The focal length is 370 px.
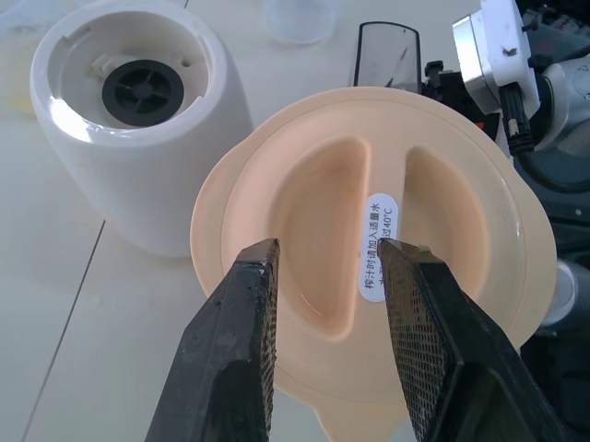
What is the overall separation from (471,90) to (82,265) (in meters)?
0.320

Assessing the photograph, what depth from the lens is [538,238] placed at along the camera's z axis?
0.129 meters

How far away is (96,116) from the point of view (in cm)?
19.8

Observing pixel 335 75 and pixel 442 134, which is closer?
pixel 442 134

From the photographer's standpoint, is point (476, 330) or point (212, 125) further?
point (212, 125)

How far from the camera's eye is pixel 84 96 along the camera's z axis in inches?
7.93

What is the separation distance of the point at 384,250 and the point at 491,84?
0.168 metres

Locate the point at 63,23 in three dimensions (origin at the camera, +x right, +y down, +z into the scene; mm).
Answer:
(-126, -109, 196)

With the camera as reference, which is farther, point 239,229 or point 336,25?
point 336,25

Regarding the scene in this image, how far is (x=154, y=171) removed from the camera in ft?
0.641

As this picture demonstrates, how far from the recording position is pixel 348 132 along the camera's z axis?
141 mm

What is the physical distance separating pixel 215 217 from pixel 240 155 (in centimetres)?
2.8

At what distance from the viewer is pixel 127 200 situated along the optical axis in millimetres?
214

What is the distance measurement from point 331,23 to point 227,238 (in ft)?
1.229

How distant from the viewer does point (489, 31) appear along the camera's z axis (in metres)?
0.197

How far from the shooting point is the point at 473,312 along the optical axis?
2.57 inches

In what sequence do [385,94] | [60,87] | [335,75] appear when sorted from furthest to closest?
[335,75] → [60,87] → [385,94]

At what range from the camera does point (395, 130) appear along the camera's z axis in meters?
0.141

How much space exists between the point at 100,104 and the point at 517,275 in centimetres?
22.2

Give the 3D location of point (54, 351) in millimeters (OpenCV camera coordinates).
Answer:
(-188, 102, 282)

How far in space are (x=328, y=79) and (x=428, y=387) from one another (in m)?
0.377

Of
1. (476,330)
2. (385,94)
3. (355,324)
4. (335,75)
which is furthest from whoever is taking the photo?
(335,75)

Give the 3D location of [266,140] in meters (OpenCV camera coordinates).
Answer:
(-0.011, -0.033, 0.148)
